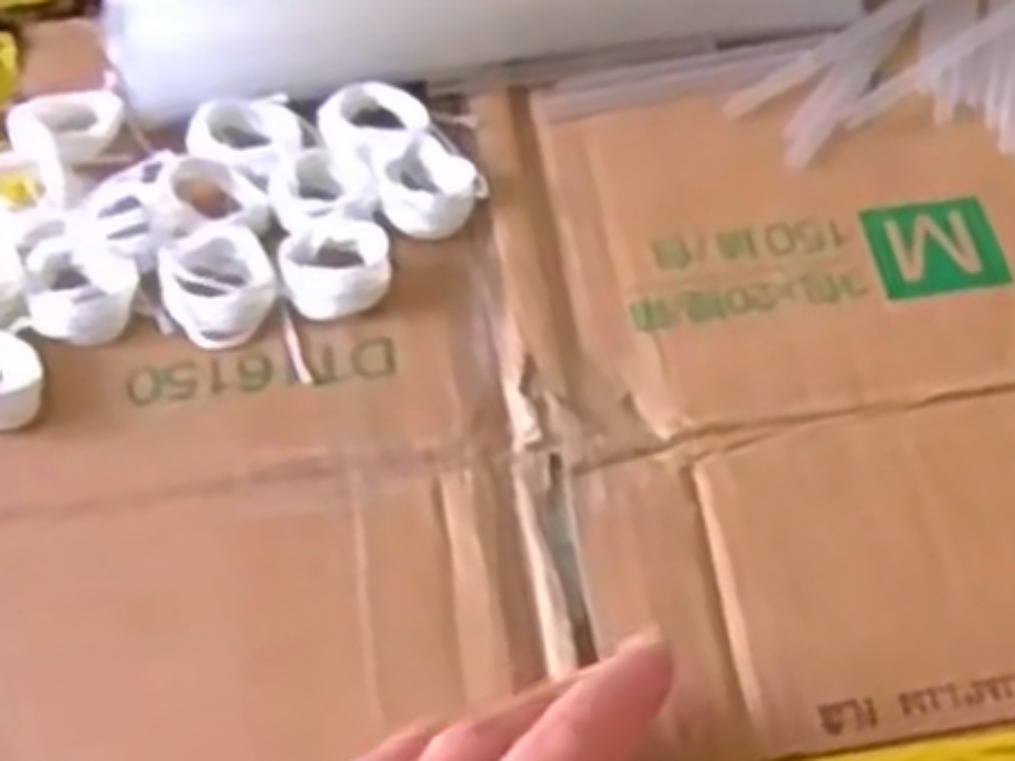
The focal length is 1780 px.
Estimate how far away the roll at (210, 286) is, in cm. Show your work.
Edges: (217, 220), (217, 351)
Physical size ≈ 3.2 cm
Size in pixels = 351 − 220 = 131 px
Depth = focal length × physical size / size in pixels = 1780 × 3.2 / 131 = 43.5 cm
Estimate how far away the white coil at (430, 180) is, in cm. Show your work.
Edges: (390, 226), (471, 161)
Physical size ≈ 2.7 cm
Size in pixels = √((471 − 390)² + (226 − 161)²) = 104 px
Depth = focal length × physical size / size in pixels = 1780 × 2.7 / 104 = 46.2 cm
